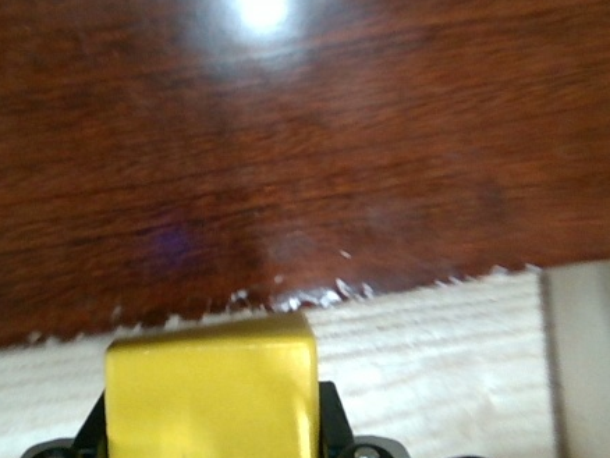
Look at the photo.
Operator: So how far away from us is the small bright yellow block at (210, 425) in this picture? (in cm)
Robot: Maybe 12.3 cm.
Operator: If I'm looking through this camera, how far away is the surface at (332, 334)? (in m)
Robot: About 0.206 m from the camera.
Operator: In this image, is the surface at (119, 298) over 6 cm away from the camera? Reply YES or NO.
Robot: YES
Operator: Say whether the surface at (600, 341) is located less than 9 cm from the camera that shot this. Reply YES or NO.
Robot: NO
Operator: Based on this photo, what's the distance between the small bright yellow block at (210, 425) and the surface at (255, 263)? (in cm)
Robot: Around 4.1 cm, point to point.
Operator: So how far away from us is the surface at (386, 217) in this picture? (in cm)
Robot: It's about 11.7 cm away.
